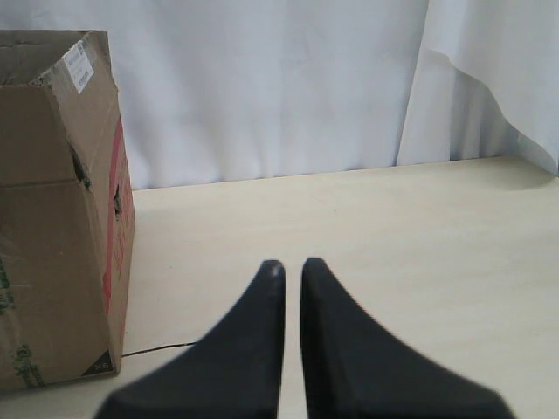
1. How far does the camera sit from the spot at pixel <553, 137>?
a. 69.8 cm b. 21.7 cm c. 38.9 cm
a. 69.8 cm
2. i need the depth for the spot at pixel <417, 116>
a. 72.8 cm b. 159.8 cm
a. 72.8 cm
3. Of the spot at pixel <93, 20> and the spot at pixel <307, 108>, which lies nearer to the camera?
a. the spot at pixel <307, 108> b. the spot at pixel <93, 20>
b. the spot at pixel <93, 20>
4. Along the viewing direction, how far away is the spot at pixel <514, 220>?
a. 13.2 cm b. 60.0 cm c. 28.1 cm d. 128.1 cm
b. 60.0 cm
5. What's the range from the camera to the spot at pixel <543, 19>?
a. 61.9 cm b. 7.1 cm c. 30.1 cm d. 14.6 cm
a. 61.9 cm
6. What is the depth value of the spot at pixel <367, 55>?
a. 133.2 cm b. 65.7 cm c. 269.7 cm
b. 65.7 cm
